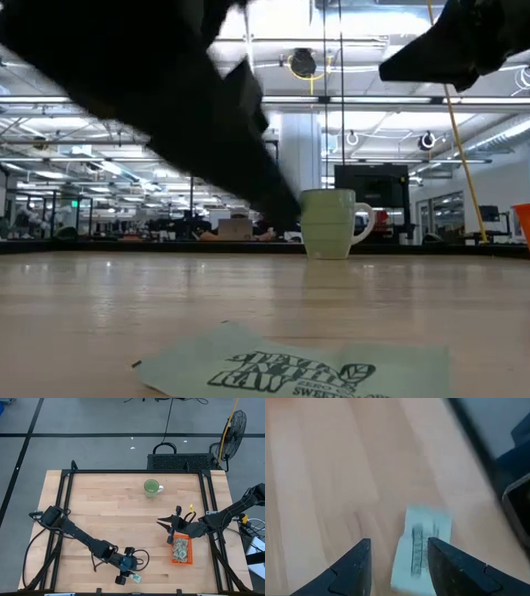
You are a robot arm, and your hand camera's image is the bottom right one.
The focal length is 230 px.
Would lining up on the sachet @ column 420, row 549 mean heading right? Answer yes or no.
yes

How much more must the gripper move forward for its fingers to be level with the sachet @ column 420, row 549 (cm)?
Looks like 3.9 centimetres.

